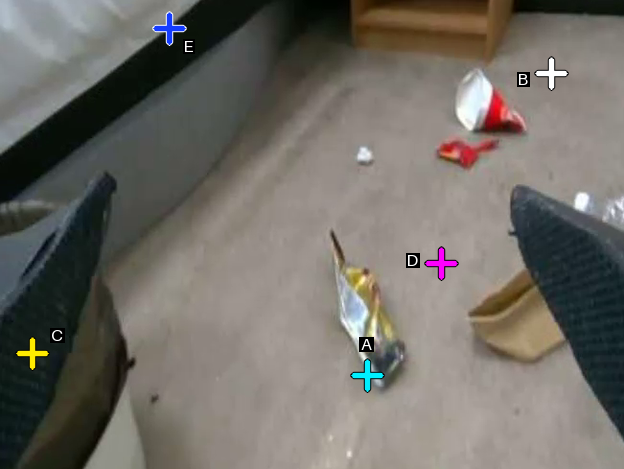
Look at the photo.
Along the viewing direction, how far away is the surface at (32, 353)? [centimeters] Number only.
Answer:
8.0
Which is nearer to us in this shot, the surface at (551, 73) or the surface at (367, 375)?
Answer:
surface at (367, 375)
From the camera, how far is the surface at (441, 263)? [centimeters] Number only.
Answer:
76.7
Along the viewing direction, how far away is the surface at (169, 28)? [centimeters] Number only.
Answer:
84.2
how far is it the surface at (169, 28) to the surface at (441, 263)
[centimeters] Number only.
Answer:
57.9
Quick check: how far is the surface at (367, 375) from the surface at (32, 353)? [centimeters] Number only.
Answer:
58.8
